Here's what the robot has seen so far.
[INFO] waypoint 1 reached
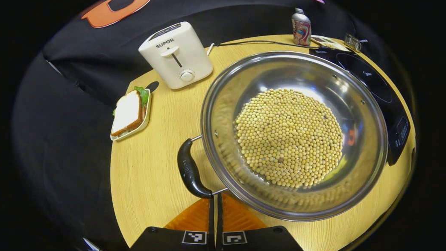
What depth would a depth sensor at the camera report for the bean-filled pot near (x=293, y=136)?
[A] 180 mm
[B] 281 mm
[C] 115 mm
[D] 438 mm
[A]
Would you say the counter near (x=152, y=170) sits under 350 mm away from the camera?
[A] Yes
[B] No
[A]
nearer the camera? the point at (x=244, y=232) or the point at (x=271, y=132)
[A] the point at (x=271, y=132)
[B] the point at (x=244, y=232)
[B]
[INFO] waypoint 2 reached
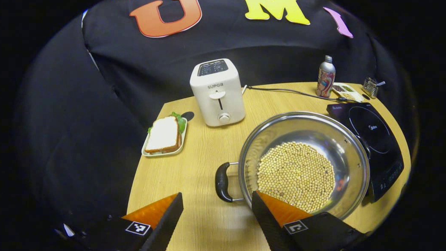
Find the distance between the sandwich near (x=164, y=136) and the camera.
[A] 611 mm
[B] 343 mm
[B]
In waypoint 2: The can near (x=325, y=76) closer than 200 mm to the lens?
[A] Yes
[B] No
[B]
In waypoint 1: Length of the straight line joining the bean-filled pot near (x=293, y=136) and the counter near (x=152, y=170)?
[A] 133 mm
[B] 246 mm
[B]
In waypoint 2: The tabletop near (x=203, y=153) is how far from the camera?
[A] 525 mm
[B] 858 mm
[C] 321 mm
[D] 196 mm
[C]
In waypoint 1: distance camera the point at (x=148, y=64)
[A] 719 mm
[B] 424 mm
[B]
